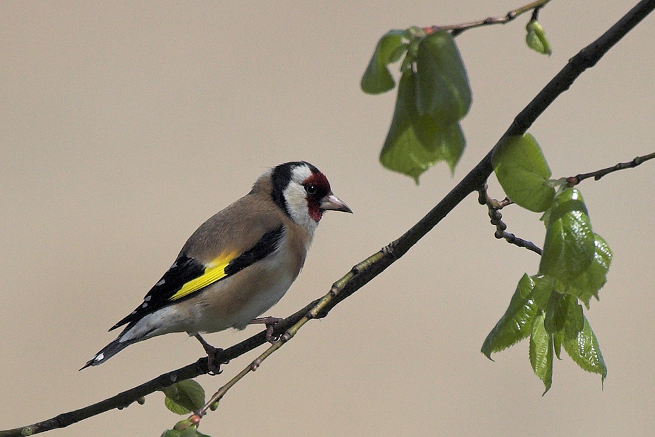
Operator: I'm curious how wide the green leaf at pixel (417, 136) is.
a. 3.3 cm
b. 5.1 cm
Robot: a
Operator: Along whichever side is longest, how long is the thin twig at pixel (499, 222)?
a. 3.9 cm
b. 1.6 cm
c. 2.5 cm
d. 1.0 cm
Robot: a
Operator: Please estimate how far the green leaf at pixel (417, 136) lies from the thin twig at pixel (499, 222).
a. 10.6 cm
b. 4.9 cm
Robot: a
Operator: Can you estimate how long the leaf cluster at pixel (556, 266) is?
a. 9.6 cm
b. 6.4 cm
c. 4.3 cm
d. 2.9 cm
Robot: a
